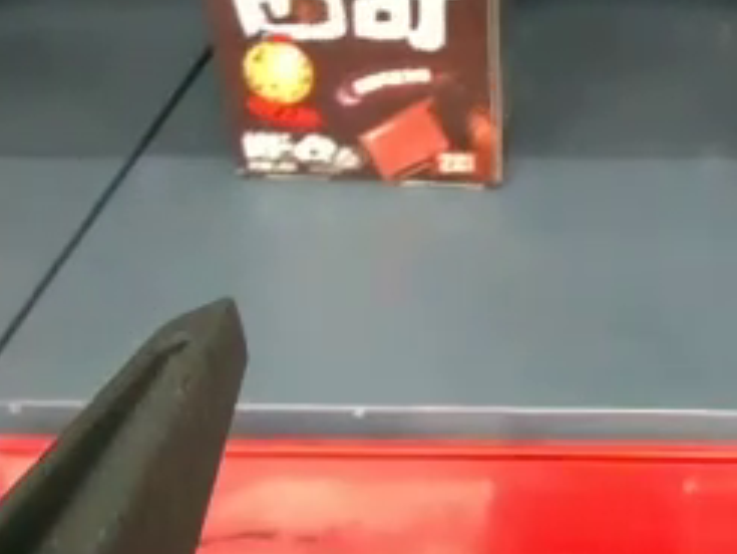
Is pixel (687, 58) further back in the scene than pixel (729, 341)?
Yes

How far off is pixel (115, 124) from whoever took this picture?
Approximately 40.7 cm

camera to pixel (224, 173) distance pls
Approximately 36.8 cm

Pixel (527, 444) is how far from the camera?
Approximately 23.6 cm

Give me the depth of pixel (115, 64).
Approximately 45.7 cm

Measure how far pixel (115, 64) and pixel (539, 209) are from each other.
Approximately 21.8 cm

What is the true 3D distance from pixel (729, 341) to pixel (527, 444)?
Approximately 6.7 cm

